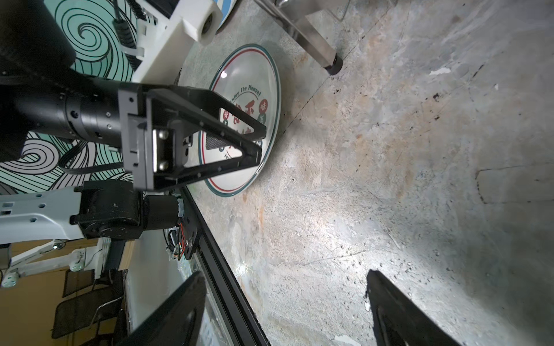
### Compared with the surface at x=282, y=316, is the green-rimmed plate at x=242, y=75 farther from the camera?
Yes

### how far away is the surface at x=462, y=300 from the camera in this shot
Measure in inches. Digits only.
4.5

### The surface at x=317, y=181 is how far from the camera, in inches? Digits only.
7.6

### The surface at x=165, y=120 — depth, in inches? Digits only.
5.0

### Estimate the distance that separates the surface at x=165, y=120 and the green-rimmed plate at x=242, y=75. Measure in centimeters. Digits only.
19.4

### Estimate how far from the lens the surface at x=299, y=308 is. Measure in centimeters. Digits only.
19.3

